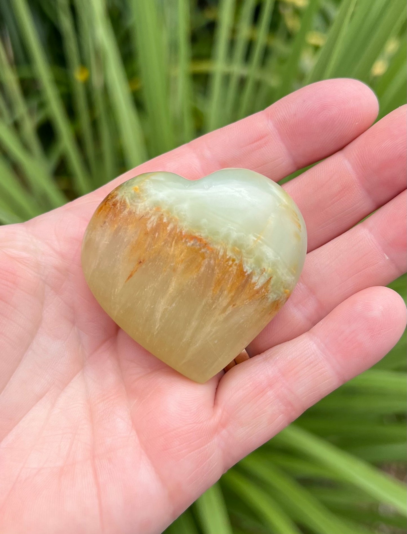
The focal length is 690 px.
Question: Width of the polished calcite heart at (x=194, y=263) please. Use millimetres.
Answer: 62 mm

